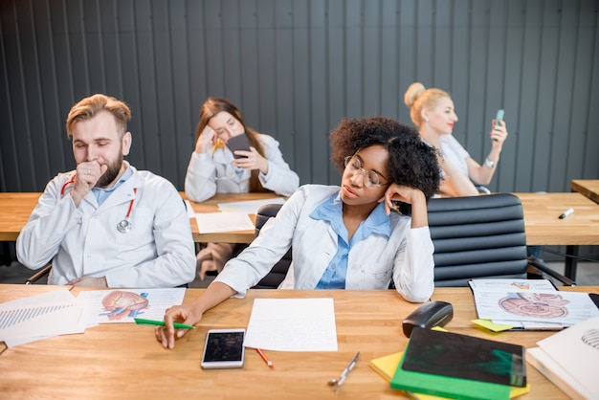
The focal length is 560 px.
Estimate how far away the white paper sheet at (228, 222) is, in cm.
288.5
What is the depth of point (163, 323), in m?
1.52
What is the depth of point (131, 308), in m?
1.78
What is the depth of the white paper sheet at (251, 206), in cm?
321.9
